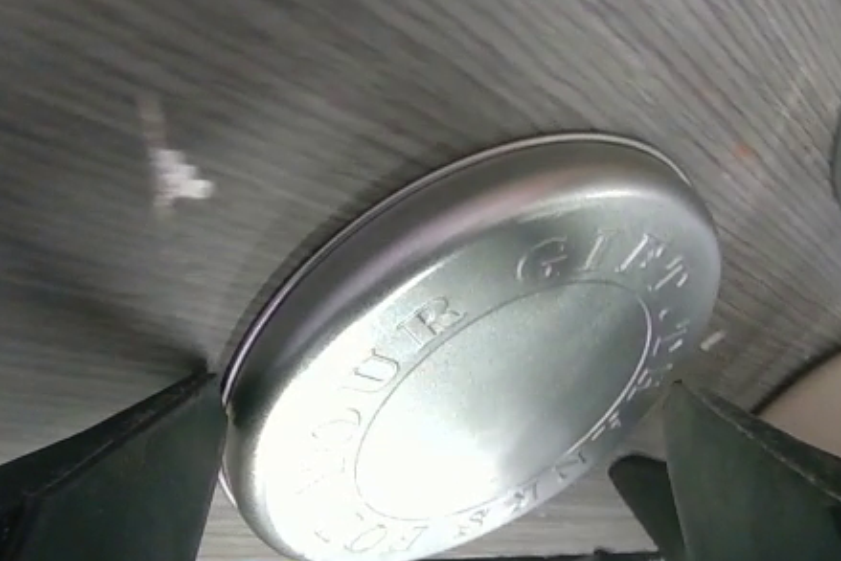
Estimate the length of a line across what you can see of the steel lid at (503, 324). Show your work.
Physical size ≈ 11.8 cm
Endpoints: (237, 502), (695, 197)
Size in pixels = √((695 - 237)² + (502 - 197)²) = 550 px
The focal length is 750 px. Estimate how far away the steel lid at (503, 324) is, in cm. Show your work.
Distance from the camera = focal length × physical size / size in pixels = 750 × 11.8 / 550 = 16.1 cm
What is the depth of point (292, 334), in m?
0.14
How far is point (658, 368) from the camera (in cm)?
20.6
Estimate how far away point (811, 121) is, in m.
0.19
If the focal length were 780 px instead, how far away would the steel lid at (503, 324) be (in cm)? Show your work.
Distance from the camera = focal length × physical size / size in pixels = 780 × 11.8 / 550 = 16.7 cm
